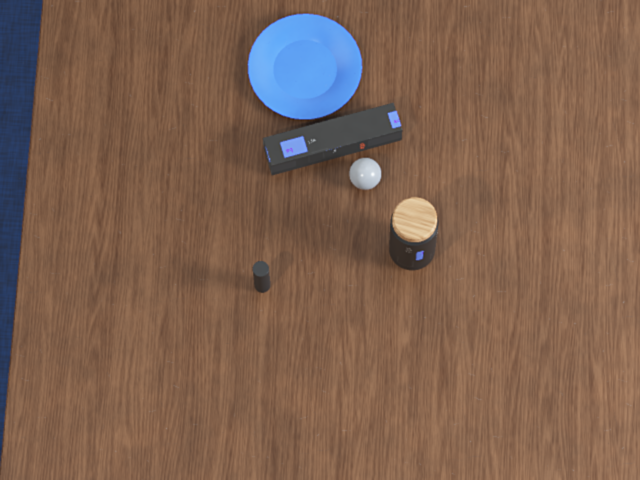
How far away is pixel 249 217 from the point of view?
3.165 metres

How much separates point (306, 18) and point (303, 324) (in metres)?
0.438

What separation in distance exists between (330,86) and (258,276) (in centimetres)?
31.8

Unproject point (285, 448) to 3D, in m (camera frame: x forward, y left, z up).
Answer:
(3.063, 0.045, -0.273)

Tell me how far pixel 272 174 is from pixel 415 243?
10.13 inches

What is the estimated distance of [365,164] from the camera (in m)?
3.143

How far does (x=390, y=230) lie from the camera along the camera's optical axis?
3.056 meters

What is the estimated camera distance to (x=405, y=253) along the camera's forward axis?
307.0 cm

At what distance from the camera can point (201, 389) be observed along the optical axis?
308.9cm

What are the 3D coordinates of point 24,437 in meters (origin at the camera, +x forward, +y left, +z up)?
(3.071, 0.388, -0.259)

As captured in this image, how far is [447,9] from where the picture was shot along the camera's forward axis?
10.696 ft

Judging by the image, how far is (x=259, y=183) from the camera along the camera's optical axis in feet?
10.435

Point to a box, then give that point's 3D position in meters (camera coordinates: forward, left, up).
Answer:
[332,138], at (3.157, -0.017, 0.137)

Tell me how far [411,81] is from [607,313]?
1.385ft

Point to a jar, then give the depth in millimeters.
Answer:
[413, 234], 3017 millimeters

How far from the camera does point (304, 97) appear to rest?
3216 millimetres
